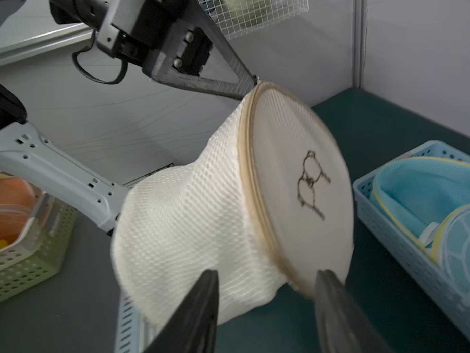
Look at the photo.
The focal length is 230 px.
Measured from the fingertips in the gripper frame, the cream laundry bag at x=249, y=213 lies 0.8 centimetres to the left, 1.3 centimetres up and 2.6 centimetres forward.
